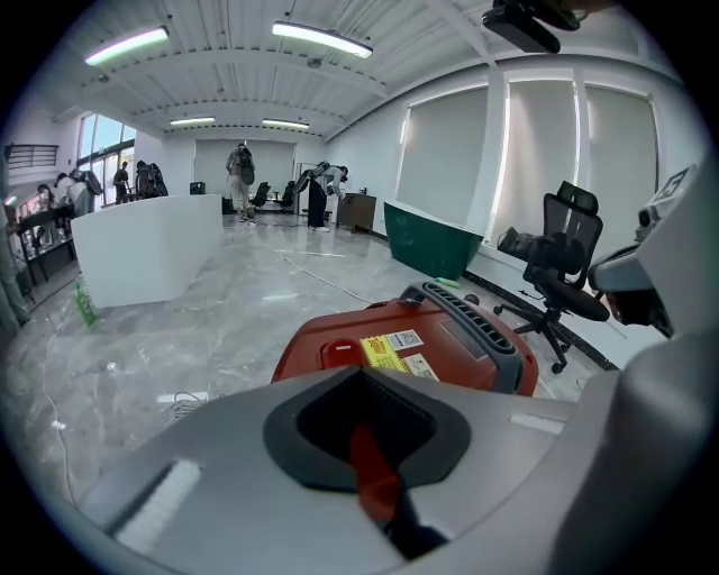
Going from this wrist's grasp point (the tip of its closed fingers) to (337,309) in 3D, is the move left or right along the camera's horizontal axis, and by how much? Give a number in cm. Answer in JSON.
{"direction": "left", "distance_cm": 12.0}

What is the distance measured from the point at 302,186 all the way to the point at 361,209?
1193 mm

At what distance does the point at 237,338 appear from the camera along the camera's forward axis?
1.945 ft

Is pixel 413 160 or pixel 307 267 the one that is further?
pixel 413 160

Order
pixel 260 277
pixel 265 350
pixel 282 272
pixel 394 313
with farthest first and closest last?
pixel 282 272 → pixel 260 277 → pixel 265 350 → pixel 394 313

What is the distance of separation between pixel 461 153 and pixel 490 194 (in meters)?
0.825

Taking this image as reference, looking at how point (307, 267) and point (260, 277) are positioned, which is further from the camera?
point (307, 267)

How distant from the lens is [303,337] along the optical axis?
0.149 meters

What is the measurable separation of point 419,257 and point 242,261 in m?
1.686

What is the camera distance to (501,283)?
1421 mm

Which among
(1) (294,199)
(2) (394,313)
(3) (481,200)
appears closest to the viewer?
(2) (394,313)

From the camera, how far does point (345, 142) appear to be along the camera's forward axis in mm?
3932

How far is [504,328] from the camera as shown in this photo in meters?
0.160

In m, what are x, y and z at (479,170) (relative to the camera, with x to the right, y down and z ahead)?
(1.496, -1.417, 1.593)

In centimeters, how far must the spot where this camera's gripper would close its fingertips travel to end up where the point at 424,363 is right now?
5.2

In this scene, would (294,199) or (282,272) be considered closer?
(282,272)

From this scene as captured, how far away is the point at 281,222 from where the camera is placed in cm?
341.3

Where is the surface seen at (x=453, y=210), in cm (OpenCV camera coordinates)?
(130.5, -101.5, 204.0)

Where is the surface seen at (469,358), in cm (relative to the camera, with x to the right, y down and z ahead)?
(10.1, 6.8, 13.1)

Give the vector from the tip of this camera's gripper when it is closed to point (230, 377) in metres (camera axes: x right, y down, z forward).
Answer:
(-0.430, 0.258, 0.330)

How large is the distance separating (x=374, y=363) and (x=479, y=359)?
0.098 m

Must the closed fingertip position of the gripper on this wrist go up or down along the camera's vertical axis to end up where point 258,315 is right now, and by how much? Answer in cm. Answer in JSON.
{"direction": "down", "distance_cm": 9.8}

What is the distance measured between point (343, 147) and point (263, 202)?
119.48 inches

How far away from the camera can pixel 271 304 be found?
0.843 metres

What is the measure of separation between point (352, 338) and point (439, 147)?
2.991 m

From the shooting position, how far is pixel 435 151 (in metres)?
2.019

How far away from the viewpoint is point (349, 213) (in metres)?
3.172
